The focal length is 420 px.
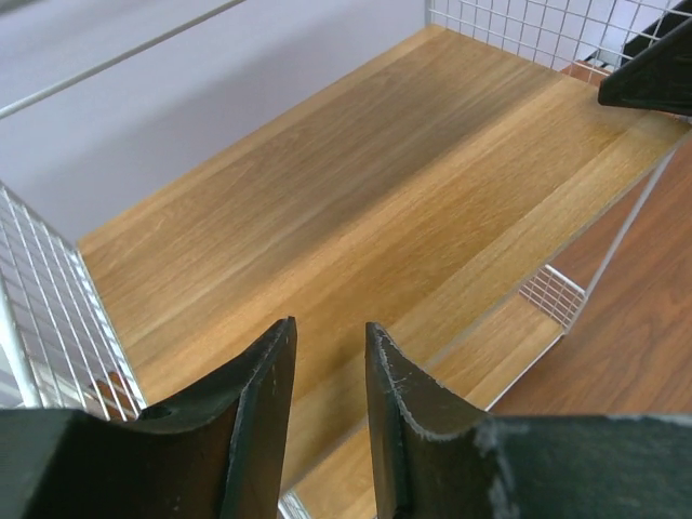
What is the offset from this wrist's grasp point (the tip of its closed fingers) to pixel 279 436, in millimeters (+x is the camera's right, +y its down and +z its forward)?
(-11, 22, -36)

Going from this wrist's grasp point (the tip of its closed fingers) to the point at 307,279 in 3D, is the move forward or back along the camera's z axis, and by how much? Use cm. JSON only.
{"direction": "forward", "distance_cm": 5.7}

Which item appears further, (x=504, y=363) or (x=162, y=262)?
(x=504, y=363)

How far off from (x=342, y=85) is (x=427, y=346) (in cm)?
19.9

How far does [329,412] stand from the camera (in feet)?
0.544

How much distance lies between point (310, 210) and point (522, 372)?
28.5 cm

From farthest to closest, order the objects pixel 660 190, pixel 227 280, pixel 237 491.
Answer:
pixel 660 190, pixel 227 280, pixel 237 491

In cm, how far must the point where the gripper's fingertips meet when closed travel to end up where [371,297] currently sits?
4.9

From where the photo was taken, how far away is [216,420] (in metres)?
0.068

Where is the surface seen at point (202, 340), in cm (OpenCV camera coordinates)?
(-7.0, 3.6, 19.6)

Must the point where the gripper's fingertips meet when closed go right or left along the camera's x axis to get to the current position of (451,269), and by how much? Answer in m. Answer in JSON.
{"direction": "right", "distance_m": 0.053}

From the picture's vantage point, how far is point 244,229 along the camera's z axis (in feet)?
0.754

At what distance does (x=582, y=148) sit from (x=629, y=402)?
27.7 centimetres

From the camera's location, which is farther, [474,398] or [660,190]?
[660,190]

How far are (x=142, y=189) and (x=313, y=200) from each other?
0.756 ft

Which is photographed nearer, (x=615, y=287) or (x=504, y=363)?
(x=504, y=363)

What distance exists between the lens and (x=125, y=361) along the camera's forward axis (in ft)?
0.640

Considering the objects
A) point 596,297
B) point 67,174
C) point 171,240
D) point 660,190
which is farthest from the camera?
point 660,190

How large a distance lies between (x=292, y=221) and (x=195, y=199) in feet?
0.223

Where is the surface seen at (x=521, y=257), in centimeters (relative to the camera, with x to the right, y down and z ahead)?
(7.6, -0.2, 19.0)

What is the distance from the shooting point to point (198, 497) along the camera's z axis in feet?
0.188

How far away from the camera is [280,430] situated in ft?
0.366

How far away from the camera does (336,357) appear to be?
0.590 ft

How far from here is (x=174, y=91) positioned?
34.8 centimetres

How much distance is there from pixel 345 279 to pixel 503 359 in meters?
0.269

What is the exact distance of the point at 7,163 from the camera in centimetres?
31.5

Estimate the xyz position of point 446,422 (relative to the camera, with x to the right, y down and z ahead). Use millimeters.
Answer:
(15, 26, 68)
